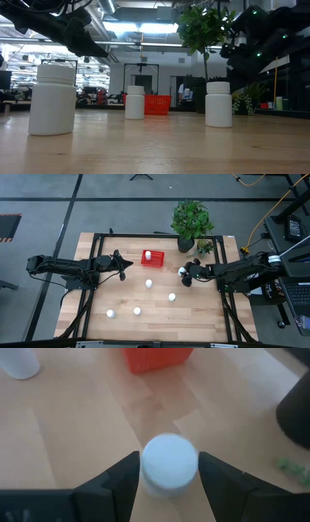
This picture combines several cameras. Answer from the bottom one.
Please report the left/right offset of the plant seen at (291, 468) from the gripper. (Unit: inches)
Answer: 5.4 in to the right
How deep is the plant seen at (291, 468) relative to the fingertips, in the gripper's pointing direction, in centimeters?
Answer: ~4.7 cm
